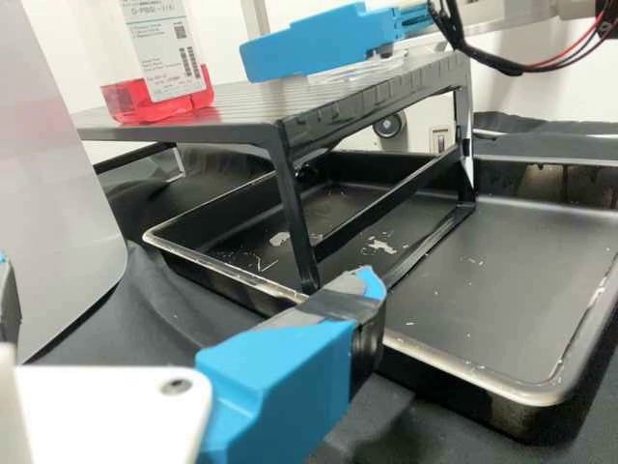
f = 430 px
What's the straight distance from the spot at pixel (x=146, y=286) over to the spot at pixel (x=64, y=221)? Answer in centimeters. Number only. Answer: 9.0
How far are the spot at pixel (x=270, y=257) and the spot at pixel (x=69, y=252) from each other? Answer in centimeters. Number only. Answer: 18.0
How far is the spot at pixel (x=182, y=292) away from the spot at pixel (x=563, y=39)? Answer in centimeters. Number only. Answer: 64.5
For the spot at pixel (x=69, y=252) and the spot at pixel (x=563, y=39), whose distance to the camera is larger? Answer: spot at pixel (x=563, y=39)
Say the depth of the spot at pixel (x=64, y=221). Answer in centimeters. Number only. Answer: 38.2
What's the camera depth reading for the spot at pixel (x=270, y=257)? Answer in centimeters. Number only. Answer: 43.5
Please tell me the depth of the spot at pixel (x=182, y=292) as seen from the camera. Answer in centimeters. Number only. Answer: 40.5
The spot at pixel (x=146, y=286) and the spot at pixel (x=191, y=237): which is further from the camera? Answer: spot at pixel (x=191, y=237)
